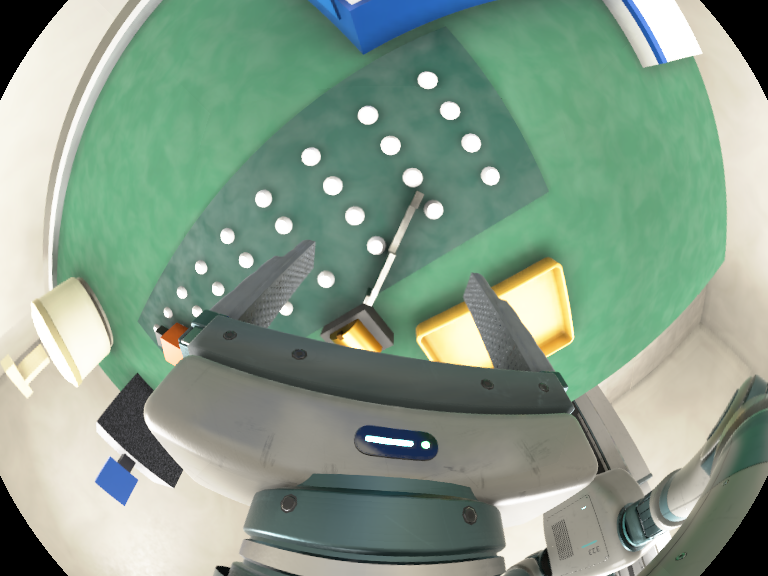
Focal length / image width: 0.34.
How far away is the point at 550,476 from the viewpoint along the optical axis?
43mm

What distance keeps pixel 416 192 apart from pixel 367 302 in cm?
12.9

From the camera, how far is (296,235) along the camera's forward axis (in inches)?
10.91

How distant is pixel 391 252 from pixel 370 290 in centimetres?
5.6

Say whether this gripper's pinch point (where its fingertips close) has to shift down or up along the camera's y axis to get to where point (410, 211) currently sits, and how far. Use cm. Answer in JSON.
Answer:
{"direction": "up", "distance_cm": 6.1}

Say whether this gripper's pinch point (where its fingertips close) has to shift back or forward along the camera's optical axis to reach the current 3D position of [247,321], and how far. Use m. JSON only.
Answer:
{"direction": "back", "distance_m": 0.104}

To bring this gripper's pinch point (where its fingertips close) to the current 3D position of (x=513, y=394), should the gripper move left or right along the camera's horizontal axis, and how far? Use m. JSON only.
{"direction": "right", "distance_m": 0.035}

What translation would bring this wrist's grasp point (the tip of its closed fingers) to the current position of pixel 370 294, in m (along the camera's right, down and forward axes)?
(-0.022, 0.022, 0.079)

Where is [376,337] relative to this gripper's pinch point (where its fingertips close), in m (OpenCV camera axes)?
(-0.016, 0.075, 0.099)

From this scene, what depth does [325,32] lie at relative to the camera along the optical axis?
0.18 meters

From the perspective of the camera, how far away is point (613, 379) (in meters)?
1.37

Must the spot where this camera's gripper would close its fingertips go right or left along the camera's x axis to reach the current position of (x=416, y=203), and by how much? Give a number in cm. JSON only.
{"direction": "right", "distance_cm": 2.5}

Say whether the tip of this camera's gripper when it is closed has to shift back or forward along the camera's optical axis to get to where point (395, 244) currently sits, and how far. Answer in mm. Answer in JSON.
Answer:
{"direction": "forward", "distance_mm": 55}

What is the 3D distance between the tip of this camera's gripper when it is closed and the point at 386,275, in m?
0.09

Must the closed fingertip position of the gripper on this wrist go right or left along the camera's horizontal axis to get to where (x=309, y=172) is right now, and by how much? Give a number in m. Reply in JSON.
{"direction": "left", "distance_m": 0.085}

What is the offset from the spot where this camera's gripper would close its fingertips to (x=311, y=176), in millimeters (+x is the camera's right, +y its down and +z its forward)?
(-83, -103, 40)

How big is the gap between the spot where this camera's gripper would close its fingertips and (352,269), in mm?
95

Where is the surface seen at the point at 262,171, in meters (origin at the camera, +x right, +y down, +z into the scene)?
(-0.135, -0.130, 0.245)

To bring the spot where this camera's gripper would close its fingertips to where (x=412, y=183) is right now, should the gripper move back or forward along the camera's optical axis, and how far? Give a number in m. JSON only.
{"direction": "forward", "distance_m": 0.033}
